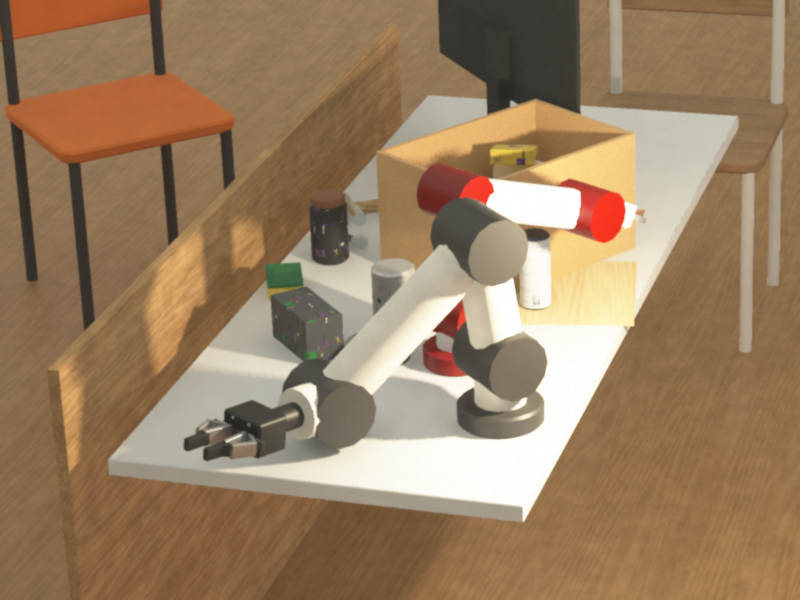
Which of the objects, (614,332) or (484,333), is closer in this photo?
(484,333)

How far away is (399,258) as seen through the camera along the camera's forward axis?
4.62m

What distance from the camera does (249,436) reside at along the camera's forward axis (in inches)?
151.94

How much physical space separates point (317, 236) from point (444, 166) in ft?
1.77

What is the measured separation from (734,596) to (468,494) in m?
1.19

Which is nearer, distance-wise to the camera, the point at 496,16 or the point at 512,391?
the point at 512,391

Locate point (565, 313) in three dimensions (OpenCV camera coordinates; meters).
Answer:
(0.283, 0.023, 4.451)

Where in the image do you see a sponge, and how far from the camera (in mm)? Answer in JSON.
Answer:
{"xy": [283, 277], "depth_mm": 4567}

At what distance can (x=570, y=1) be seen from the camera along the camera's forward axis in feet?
15.47

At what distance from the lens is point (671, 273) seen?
6.30m

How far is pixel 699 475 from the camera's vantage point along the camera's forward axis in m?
5.35

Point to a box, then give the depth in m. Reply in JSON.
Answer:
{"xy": [307, 324], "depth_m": 4.273}

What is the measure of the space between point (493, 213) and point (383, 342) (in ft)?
0.85

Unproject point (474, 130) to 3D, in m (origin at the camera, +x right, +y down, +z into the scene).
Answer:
(0.135, -0.306, 4.707)

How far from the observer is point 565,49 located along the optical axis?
4774mm

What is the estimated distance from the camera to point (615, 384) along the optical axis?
5.75m

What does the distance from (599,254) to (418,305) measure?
2.576 feet

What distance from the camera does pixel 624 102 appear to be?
607.2cm

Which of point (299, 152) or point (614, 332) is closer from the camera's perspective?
point (614, 332)
